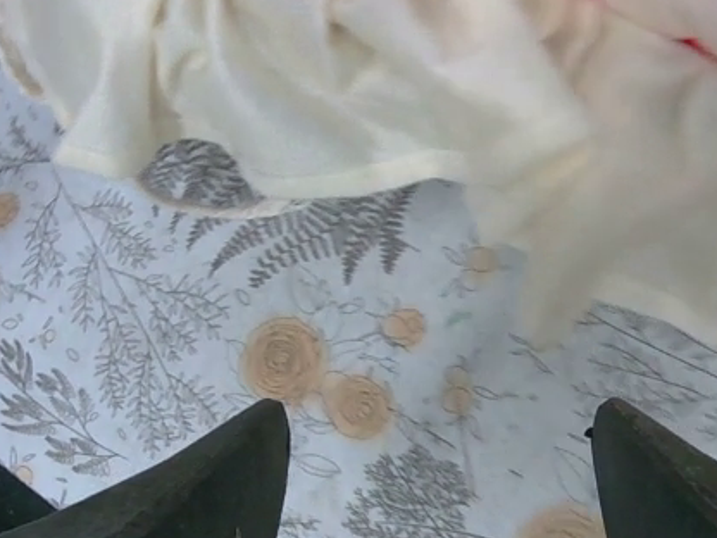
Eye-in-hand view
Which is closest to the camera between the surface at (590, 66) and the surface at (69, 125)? surface at (590, 66)
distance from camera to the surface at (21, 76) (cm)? 28.5
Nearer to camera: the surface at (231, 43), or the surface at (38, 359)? surface at (231, 43)
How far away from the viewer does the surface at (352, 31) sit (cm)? 20.3
